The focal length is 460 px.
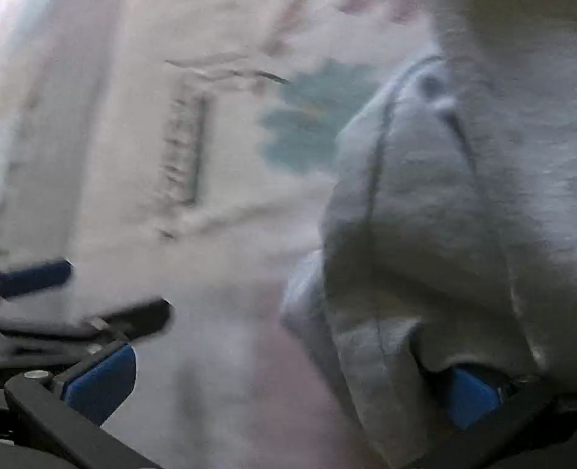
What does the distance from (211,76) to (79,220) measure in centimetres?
14.5

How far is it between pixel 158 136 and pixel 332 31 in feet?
0.416

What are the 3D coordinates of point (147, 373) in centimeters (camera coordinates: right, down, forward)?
(-7.8, 7.6, 23.5)

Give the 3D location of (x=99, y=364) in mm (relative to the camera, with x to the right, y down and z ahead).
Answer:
(-48, 32, 104)

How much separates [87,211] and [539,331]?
298 mm

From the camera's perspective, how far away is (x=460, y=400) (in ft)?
0.325

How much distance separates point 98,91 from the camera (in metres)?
0.340

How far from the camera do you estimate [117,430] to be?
242 millimetres

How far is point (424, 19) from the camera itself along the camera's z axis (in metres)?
0.183

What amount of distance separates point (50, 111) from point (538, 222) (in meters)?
0.443

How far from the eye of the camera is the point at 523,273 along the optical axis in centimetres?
8.6

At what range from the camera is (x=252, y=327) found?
0.201 metres

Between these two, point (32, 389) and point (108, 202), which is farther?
point (108, 202)

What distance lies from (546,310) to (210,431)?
6.65 inches

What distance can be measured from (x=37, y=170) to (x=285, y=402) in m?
0.338

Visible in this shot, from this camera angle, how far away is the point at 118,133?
304mm

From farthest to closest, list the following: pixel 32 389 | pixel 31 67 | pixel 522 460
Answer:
pixel 31 67 → pixel 32 389 → pixel 522 460

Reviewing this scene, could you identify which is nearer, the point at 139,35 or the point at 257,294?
the point at 257,294

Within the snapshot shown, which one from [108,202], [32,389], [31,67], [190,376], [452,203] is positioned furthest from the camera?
[31,67]

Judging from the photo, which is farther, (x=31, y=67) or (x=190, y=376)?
(x=31, y=67)

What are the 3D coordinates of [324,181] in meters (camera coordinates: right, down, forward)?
(0.016, -0.023, 0.197)

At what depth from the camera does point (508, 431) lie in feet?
0.212

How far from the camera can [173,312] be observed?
232 millimetres
